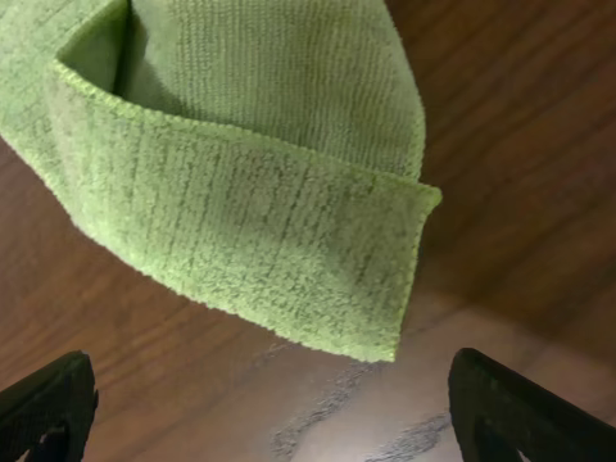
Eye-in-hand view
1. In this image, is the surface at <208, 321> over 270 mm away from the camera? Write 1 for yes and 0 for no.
0
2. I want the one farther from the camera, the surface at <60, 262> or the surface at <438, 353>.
The surface at <60, 262>.
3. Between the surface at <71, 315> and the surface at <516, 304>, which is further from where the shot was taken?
The surface at <71, 315>.
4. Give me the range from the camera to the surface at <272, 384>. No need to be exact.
144 mm.
